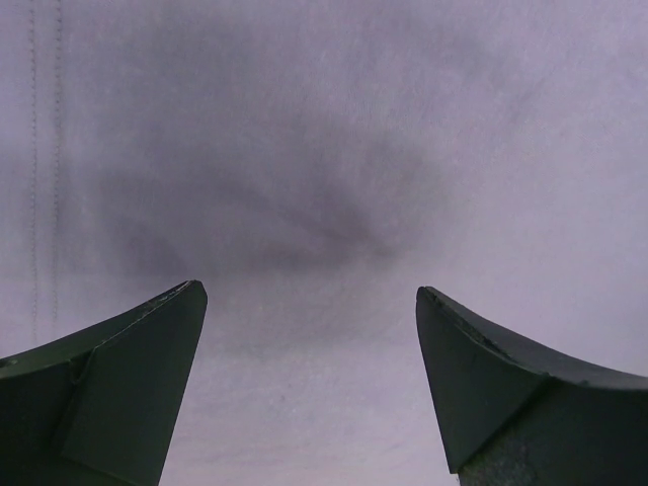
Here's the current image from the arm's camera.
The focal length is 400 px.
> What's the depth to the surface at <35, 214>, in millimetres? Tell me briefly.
The surface at <35, 214> sits 134 millimetres from the camera.
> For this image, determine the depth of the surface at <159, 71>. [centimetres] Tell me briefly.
From where the picture was taken, the surface at <159, 71> is about 12.4 centimetres away.
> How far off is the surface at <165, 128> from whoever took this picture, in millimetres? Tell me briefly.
From the viewpoint of this photo, the surface at <165, 128> is 132 millimetres away.
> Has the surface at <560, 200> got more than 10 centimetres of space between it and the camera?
Yes.
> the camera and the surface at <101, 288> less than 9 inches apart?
Yes.
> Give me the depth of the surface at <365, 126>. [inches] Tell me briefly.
The surface at <365, 126> has a depth from the camera of 5.9 inches.
